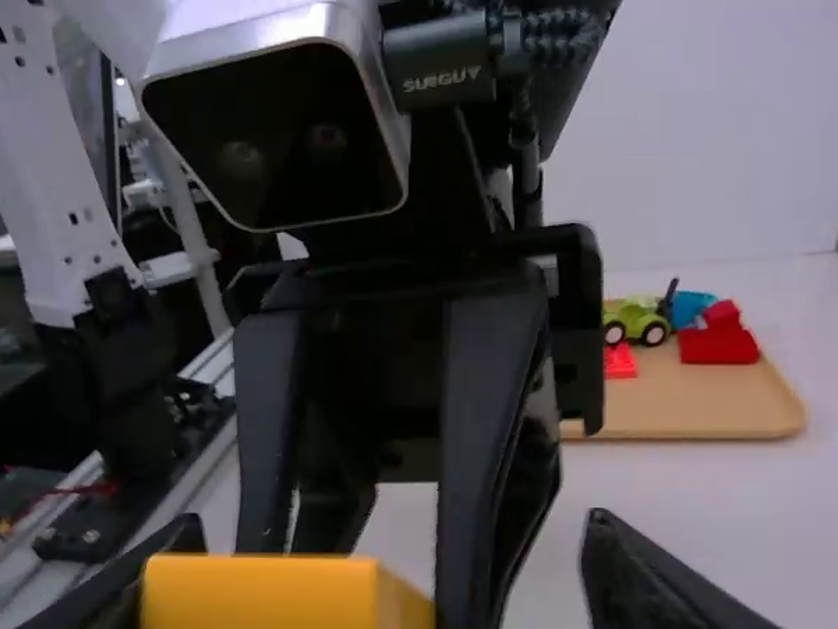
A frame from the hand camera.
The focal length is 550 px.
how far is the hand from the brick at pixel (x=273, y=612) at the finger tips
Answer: ~0.032 m
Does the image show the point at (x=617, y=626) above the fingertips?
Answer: no
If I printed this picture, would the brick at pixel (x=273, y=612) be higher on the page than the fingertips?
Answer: no
